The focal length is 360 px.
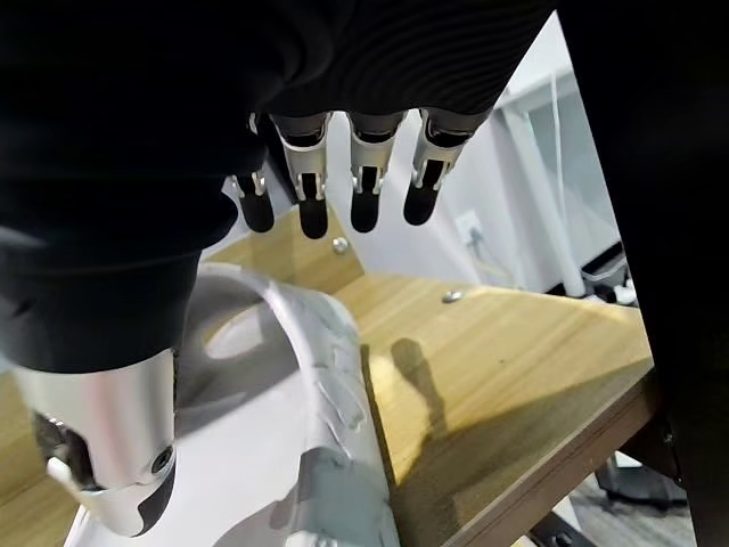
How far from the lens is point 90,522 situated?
0.493 ft

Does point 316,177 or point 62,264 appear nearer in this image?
point 62,264

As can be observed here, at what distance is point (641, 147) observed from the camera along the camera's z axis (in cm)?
8.0

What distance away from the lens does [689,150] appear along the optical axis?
73 mm

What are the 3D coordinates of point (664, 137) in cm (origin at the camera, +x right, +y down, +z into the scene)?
(6.7, -3.3, 7.6)

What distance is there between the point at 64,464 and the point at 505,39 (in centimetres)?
11.2

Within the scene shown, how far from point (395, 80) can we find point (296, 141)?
0.203 feet

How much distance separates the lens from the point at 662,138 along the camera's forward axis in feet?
0.250

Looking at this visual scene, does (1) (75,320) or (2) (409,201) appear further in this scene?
(2) (409,201)

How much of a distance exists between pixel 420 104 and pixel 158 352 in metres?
0.076

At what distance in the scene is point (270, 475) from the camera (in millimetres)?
142

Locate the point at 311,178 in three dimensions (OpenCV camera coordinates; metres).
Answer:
(-0.015, -0.048, 0.152)

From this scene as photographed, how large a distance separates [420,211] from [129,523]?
148 mm

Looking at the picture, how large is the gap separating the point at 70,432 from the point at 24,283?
1.16 inches

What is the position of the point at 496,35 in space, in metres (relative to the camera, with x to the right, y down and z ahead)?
(0.027, -0.046, 0.065)

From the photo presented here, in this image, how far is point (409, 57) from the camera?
68 millimetres

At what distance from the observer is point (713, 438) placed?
0.093 meters

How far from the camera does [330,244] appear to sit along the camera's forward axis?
450mm

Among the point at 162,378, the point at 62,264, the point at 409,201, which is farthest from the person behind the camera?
the point at 409,201

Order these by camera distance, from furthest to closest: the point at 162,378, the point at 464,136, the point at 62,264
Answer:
the point at 464,136 → the point at 162,378 → the point at 62,264

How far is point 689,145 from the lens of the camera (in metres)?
0.073

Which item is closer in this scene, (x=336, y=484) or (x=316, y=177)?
(x=336, y=484)
